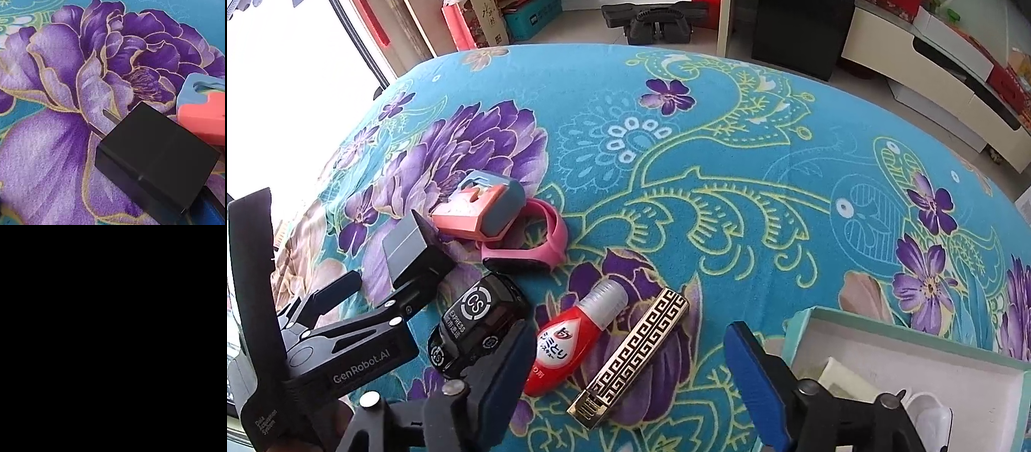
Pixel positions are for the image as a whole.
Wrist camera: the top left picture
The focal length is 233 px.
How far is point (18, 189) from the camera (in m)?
0.114
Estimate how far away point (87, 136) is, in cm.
13.2
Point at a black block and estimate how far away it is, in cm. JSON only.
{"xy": [159, 160], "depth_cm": 10.1}
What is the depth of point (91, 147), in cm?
12.9
